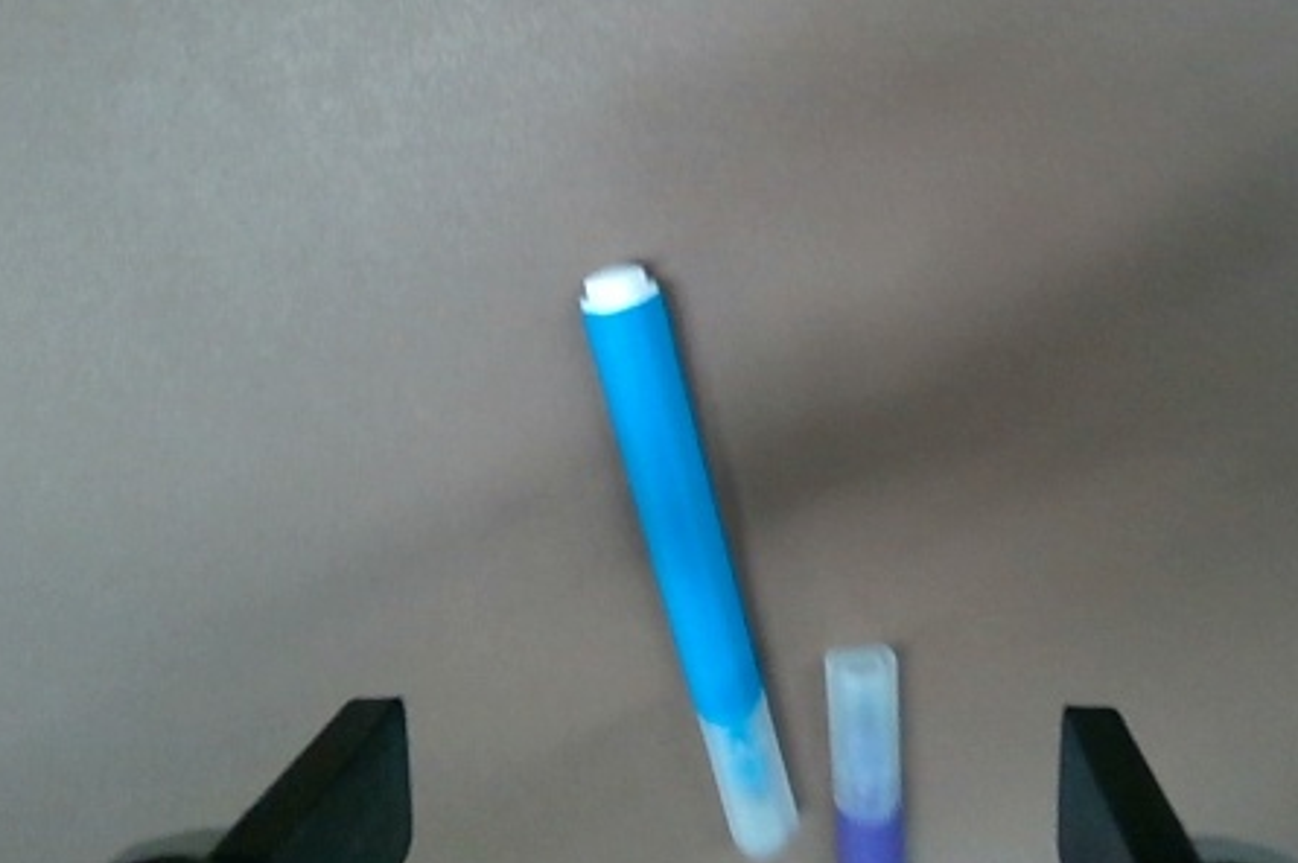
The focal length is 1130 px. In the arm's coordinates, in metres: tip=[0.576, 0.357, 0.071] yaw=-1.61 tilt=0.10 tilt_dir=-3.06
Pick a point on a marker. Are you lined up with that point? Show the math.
Marker: pixel (622, 304)
Going straight down, the gripper lands at: (762, 522)
Gap right in the picture ≈ -0.025 m
Gap up in the picture ≈ 0.050 m
Picture right, in the arm's axes = (cos(yaw), sin(yaw)) = (cos(-1.61), sin(-1.61)) = (-0.039, -0.999)
Picture up, in the arm's axes = (-sin(yaw), cos(yaw)) = (0.999, -0.039)
Move = gap right · picture right + gap up · picture up = -0.025 · (-0.039, -0.999) + 0.050 · (0.999, -0.039) = (0.051, 0.023) m
New position = tip + move = (0.576, 0.357) + (0.051, 0.023) = (0.627, 0.380) m
Distance to move = √(0.051² + 0.023²) = 0.056 m
Lined up (within 0.02 m)? 0.056 ≥ 0.02, so no
